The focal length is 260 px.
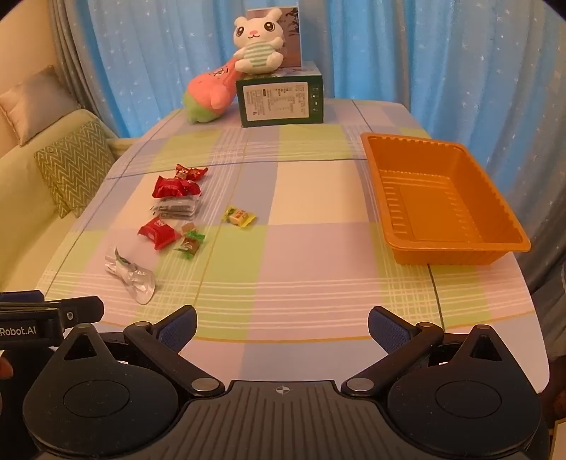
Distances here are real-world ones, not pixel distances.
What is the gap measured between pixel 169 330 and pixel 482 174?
477 millimetres

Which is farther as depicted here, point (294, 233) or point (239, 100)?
point (239, 100)

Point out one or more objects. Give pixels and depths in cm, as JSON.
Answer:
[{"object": "green box", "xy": [281, 101], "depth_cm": 57.5}, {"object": "yellow candy", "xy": [240, 217], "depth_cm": 38.6}, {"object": "red pack", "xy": [158, 232], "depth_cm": 36.3}, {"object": "silver pouch", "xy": [132, 278], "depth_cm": 31.6}, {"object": "zigzag cushion", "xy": [76, 166], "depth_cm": 96.1}, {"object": "green candy", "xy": [189, 243], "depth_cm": 35.5}]

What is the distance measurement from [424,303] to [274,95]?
547mm

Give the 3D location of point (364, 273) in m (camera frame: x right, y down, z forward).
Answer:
(0.102, 0.035, 0.317)

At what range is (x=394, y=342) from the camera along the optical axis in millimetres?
98

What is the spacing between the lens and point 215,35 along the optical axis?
0.760 m

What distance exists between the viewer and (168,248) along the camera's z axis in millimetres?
370

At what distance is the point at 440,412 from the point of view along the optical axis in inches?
1.62

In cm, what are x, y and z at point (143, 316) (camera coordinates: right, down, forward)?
(-17.8, 9.1, 29.7)

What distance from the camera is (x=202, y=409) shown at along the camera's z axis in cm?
4.7

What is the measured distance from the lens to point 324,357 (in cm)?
25.2

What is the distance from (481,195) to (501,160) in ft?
2.443

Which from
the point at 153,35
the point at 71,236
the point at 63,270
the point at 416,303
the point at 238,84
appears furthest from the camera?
the point at 153,35

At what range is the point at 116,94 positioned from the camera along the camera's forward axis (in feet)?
3.561

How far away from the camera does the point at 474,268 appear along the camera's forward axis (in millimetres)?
298

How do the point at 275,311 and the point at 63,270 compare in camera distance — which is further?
the point at 63,270

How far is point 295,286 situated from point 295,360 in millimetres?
92
